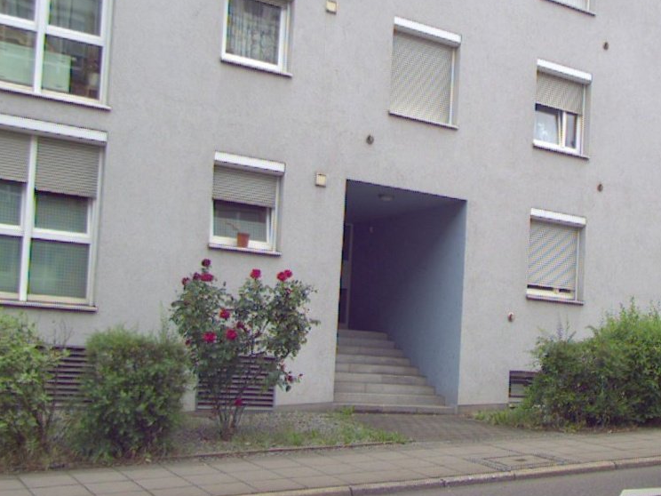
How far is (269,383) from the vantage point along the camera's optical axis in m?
13.5

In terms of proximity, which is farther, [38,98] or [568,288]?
[568,288]

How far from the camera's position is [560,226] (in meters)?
16.9

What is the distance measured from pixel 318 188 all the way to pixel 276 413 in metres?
3.60

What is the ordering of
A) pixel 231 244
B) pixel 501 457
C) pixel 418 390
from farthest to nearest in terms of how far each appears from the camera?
pixel 418 390 > pixel 231 244 > pixel 501 457

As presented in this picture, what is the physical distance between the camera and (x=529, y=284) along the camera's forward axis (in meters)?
16.5

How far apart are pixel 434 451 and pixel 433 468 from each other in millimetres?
938

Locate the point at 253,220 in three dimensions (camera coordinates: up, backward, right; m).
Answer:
(0.40, -13.92, -1.21)

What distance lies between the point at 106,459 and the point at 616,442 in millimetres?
6639

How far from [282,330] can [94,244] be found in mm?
3131

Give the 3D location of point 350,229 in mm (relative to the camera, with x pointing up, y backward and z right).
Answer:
(370, -18978, 447)

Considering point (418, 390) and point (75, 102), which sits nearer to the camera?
point (75, 102)

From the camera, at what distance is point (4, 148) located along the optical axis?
476 inches

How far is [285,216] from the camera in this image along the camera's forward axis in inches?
547

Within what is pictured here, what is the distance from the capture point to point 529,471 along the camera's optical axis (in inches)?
381

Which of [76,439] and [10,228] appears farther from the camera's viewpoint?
[10,228]

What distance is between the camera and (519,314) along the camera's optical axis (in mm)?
16081

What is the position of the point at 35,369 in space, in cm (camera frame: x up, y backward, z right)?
(-129, -968, -324)

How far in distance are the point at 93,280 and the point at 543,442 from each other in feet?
21.4

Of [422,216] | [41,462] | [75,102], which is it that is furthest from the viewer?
[422,216]

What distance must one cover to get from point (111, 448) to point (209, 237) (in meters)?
4.17

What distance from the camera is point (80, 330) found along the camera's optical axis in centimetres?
1225

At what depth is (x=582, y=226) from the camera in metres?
17.0
